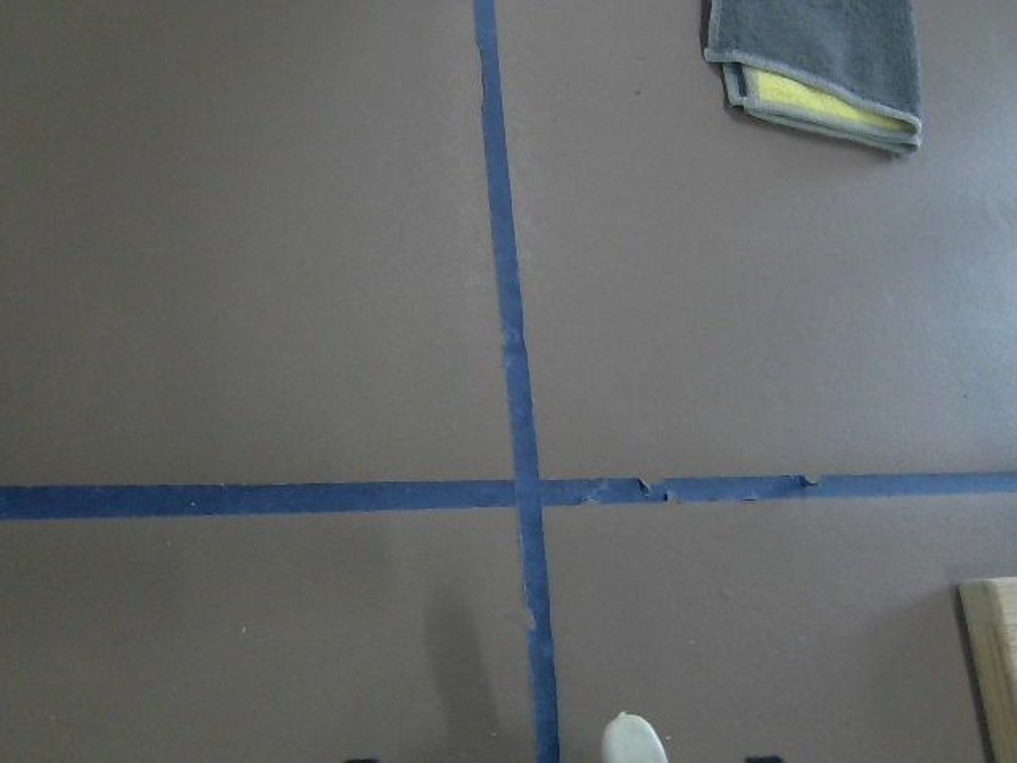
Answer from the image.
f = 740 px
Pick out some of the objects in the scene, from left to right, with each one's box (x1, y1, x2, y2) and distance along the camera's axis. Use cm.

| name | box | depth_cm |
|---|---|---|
| gray folded cloth | [704, 0, 922, 154] | 37.9 |
| wooden block | [960, 577, 1017, 763] | 31.6 |

